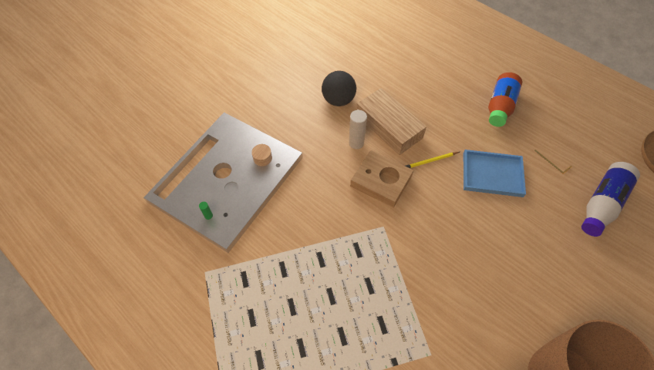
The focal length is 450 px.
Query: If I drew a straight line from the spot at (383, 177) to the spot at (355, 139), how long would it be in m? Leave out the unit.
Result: 0.084
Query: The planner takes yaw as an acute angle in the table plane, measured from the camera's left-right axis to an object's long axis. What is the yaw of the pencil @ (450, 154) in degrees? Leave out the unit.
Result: 18
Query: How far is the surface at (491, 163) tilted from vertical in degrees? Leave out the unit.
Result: 90
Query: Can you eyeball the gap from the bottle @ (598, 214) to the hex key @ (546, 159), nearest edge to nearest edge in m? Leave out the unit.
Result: 0.052
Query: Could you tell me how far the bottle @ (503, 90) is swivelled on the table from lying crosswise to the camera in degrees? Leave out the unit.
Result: 66
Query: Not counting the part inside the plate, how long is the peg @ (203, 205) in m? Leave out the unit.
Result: 0.036
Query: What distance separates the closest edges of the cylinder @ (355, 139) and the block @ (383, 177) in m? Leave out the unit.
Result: 0.024
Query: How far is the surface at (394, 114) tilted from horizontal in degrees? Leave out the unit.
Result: 0
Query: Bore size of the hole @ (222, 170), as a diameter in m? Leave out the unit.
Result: 0.033
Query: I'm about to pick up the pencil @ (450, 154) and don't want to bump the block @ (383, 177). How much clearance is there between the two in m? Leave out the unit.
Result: 0.006
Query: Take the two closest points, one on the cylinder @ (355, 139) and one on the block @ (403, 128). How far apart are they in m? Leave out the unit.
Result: 0.028
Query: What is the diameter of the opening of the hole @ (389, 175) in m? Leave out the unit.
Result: 0.034
